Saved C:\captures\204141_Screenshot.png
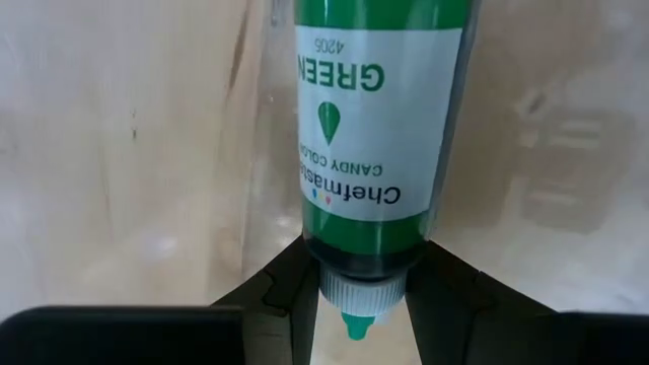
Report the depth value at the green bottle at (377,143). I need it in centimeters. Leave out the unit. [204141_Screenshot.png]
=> 6.4
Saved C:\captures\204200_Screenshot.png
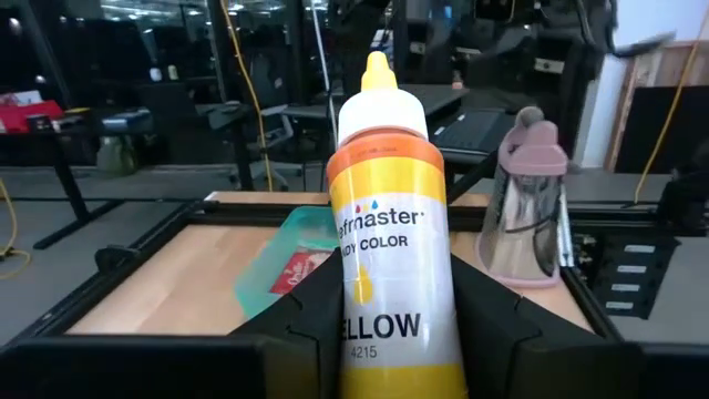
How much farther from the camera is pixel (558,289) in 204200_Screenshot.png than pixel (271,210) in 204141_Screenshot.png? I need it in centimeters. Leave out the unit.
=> 43.3
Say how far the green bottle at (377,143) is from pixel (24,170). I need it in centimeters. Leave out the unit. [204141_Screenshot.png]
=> 15.9
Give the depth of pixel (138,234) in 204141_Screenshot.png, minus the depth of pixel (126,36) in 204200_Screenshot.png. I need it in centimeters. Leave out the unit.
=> -320.0
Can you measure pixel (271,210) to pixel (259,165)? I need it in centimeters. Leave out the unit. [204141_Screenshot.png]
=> 1.7
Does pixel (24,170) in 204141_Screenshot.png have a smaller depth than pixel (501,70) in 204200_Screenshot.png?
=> yep
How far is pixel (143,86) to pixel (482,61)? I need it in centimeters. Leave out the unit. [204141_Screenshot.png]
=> 10.7
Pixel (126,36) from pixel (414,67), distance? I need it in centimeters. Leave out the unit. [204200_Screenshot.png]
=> 392.5
